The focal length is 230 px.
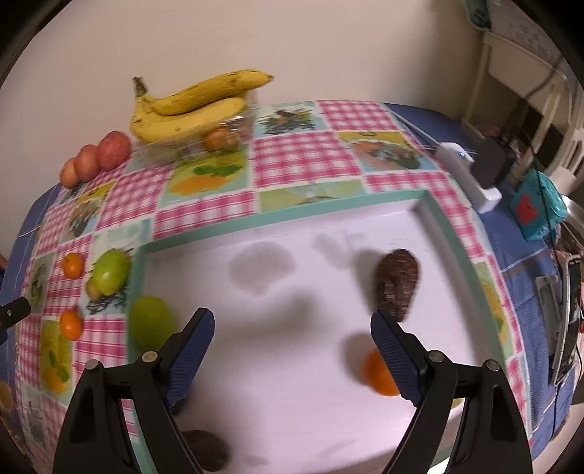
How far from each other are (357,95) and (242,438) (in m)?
0.53

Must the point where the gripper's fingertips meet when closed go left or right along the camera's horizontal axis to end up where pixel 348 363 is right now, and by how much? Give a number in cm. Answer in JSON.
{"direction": "right", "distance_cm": 4.1}

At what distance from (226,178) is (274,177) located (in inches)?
2.29

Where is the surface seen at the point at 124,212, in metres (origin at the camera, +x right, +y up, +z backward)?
(-0.223, 0.052, -0.236)

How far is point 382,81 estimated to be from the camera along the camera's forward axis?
325 millimetres

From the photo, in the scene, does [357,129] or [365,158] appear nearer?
[365,158]

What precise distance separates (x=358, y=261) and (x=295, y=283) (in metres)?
0.06

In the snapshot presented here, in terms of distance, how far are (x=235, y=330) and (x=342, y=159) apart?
217 millimetres

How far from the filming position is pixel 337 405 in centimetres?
13.0

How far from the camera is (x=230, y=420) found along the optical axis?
12.6 centimetres

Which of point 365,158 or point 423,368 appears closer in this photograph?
point 423,368

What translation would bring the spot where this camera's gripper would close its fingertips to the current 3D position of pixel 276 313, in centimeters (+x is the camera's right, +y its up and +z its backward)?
(-1.2, -1.2, -3.9)

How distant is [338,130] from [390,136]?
83mm

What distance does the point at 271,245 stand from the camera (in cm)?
19.8

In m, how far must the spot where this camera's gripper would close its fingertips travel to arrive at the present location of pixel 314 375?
0.06

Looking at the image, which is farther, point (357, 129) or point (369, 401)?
point (357, 129)

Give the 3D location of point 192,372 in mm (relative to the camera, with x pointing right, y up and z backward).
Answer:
(-41, -51, -77)

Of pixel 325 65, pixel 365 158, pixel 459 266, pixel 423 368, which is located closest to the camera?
pixel 423 368

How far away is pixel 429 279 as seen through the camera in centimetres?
17.2

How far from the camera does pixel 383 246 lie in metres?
0.19

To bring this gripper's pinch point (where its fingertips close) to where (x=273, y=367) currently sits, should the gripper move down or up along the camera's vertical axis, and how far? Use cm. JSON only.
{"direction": "down", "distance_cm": 4.9}

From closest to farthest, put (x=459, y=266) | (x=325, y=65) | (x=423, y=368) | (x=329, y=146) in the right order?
(x=423, y=368) < (x=459, y=266) < (x=329, y=146) < (x=325, y=65)

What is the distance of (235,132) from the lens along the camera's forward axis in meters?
0.26

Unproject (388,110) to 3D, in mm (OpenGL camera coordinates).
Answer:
(182, 264, -332)

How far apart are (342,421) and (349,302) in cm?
9.4

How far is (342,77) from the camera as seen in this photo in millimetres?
322

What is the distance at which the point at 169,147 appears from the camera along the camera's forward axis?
0.24 m
